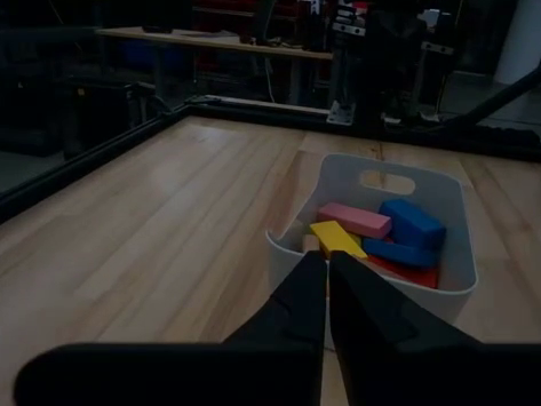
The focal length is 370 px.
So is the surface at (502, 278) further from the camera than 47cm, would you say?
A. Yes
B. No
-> B.
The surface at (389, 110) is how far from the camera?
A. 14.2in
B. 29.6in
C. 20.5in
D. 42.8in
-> B.
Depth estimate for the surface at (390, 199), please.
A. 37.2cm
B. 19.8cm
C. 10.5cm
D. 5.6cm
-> A.
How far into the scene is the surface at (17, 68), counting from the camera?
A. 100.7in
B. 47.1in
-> A.
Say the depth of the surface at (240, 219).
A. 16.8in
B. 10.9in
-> A.
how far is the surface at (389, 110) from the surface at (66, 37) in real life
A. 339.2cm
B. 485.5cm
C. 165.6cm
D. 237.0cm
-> A.
